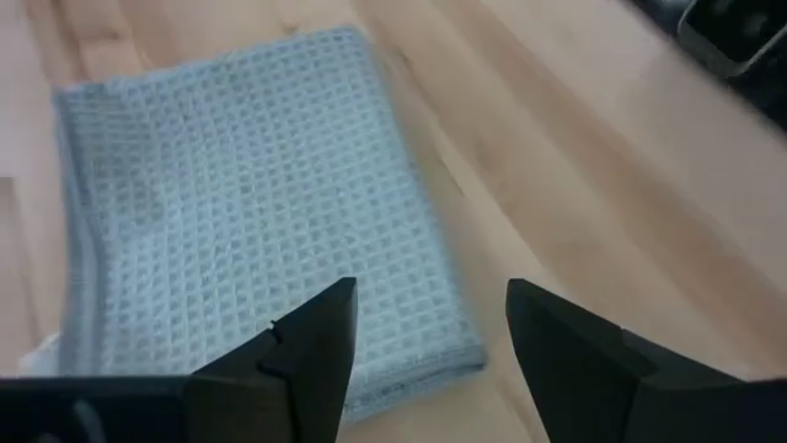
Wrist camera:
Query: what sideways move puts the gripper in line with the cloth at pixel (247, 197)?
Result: 84mm to the left
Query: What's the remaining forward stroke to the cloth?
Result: 92mm
